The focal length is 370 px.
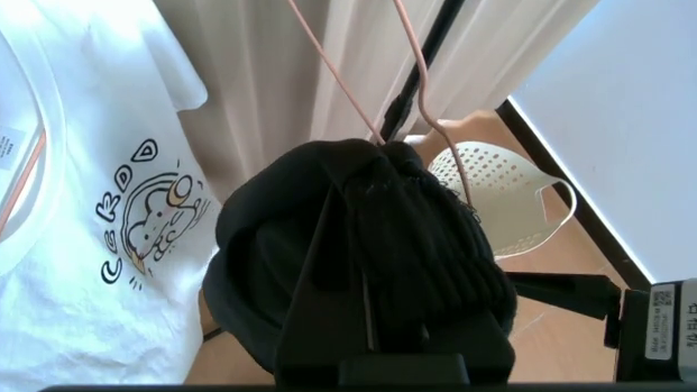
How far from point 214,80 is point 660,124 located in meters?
1.299

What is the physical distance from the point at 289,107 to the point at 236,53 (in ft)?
0.840

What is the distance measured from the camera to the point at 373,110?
100.9cm

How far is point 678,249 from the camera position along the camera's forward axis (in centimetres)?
123.8

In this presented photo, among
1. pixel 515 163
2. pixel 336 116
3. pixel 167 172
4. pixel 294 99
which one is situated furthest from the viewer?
pixel 515 163

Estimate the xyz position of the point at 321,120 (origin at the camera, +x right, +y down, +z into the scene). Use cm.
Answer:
(-7.5, -21.0, 102.0)

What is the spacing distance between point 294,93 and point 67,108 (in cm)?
51.0

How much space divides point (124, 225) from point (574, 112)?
1.481 meters

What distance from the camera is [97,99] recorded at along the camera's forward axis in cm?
33.2

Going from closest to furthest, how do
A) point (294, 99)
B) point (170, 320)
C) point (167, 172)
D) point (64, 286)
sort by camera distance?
point (64, 286) < point (167, 172) < point (170, 320) < point (294, 99)

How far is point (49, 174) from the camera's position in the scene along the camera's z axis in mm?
289

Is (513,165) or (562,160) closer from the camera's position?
(513,165)

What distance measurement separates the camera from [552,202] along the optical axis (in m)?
1.539

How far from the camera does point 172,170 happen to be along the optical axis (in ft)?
1.600

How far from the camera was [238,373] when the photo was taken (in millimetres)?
1107

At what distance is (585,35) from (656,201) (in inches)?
23.91

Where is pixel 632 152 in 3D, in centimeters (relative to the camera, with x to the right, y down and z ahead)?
(95.8, -14.8, 123.7)

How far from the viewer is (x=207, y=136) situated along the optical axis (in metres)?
0.699

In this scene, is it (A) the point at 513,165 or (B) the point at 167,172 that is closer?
(B) the point at 167,172

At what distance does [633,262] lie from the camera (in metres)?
1.390

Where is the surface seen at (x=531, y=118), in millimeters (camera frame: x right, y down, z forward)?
(761, -324, 1533)

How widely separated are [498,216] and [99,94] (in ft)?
4.205

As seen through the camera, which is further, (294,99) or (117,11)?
(294,99)
